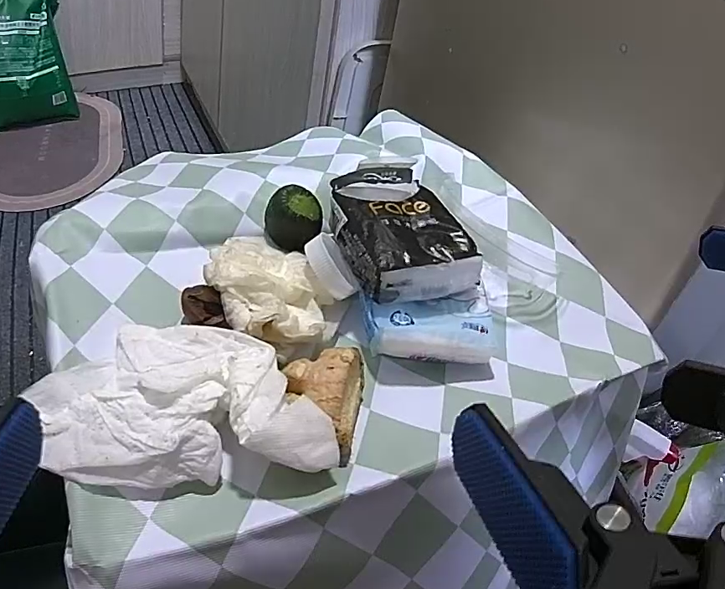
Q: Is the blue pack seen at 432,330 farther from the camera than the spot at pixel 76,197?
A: Nope
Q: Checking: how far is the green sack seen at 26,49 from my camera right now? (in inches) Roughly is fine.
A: 37 inches.
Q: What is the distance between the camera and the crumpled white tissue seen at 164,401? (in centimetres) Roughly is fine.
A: Around 16 centimetres.
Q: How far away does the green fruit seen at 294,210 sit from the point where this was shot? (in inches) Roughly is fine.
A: The green fruit seen at 294,210 sits about 10 inches away.
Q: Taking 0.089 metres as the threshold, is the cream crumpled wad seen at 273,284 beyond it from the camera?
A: Yep
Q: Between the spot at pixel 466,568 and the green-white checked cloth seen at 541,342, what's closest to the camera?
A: The spot at pixel 466,568, I think.
